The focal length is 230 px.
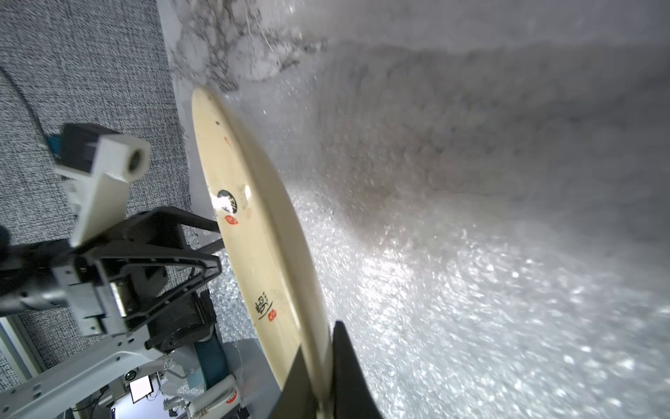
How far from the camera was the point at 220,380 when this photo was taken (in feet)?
2.398

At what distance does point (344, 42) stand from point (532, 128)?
0.127 m

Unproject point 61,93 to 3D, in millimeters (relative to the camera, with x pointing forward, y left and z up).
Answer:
(465, 529, 203)

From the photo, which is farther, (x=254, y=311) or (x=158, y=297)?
(x=158, y=297)

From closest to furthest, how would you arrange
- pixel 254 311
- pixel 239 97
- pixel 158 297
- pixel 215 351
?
pixel 254 311 → pixel 158 297 → pixel 239 97 → pixel 215 351

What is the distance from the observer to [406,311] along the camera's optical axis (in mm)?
173

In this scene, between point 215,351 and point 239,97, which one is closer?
point 239,97

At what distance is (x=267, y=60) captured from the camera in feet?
0.797

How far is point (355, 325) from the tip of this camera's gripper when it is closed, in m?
0.140

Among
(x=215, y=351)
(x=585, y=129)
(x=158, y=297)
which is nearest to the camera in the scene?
(x=585, y=129)

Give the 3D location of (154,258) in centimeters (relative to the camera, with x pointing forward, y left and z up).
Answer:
(19.5, 14.4, -4.3)

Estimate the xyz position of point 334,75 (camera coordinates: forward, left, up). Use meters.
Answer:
(0.181, -0.006, 0.092)

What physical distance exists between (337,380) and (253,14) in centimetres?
30.1

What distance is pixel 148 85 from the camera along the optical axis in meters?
0.542

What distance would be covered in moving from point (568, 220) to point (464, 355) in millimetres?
95

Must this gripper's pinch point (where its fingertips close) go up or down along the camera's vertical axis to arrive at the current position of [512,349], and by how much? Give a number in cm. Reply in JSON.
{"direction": "down", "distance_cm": 2.2}

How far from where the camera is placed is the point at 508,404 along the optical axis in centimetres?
13.2

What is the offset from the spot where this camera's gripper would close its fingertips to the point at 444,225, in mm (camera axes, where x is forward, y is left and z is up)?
(44, -69, 38)

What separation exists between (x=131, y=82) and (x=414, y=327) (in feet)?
2.288

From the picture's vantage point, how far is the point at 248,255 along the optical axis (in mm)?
158

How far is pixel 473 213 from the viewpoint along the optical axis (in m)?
0.126

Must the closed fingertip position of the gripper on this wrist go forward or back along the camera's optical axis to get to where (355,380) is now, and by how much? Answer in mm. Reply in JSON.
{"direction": "back", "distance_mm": 31}

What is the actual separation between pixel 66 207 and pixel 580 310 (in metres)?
0.790

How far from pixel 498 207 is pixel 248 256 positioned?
0.149m

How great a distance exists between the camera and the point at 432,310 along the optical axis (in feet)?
0.513

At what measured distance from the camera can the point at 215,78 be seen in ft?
1.149

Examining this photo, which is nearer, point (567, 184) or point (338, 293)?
point (567, 184)
